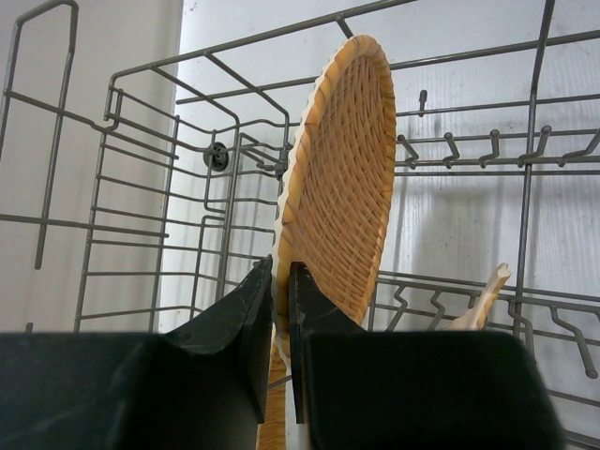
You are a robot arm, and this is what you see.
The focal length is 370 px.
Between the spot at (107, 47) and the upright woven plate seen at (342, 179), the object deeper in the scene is the spot at (107, 47).
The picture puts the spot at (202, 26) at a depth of 53.0 cm.
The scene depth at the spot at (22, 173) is 38.2 cm.
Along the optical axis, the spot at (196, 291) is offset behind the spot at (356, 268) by 17.9 cm.
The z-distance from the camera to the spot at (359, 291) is 24.6 cm.
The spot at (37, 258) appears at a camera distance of 28.1 cm.
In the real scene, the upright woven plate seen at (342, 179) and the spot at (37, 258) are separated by 24.6 cm, point to point.
